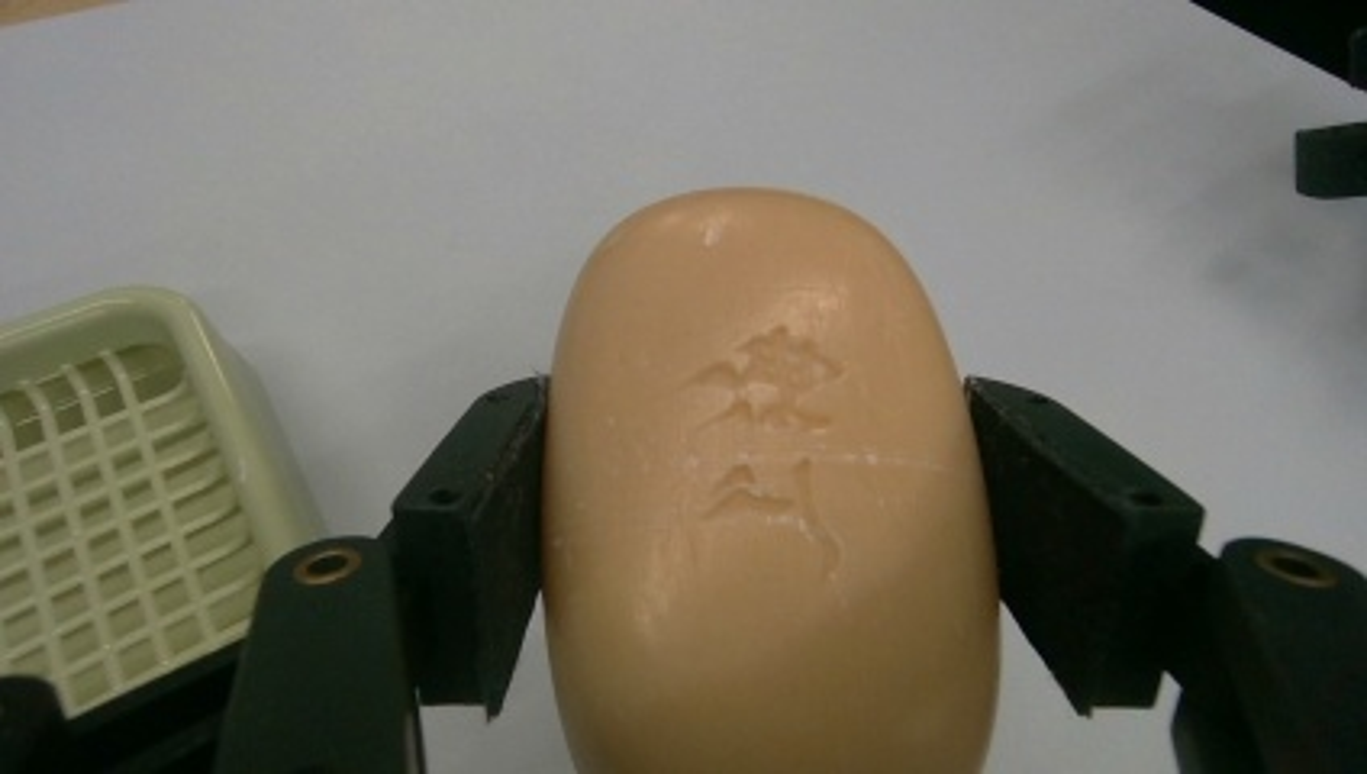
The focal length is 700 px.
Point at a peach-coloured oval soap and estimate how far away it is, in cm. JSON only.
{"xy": [765, 536], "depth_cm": 7.5}
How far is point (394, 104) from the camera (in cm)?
27.4
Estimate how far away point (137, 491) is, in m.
0.166
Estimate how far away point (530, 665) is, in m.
0.167
